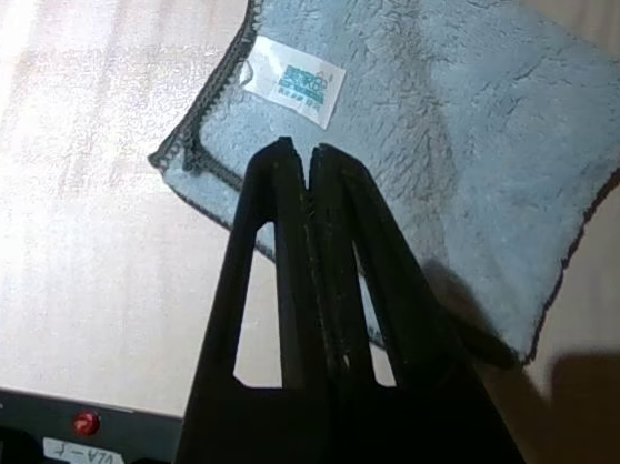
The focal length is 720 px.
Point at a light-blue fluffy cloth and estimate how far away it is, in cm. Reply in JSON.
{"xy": [491, 116], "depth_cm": 23.9}
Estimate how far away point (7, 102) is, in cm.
29.7
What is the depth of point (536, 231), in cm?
23.1
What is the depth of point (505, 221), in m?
0.234
